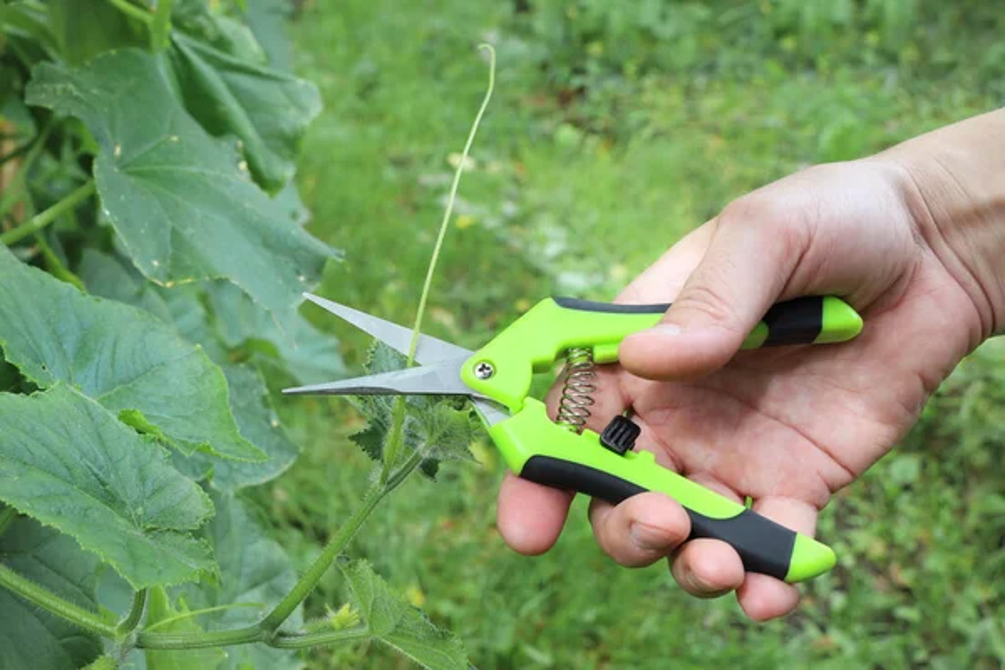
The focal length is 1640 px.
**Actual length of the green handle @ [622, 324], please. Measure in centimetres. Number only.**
12.0

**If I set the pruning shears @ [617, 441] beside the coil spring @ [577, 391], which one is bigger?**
pruning shears

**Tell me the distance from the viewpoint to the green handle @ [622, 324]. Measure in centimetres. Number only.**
51.0

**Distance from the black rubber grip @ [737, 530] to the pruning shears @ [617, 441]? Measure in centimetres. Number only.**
4.4

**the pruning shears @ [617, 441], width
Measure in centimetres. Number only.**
5.8

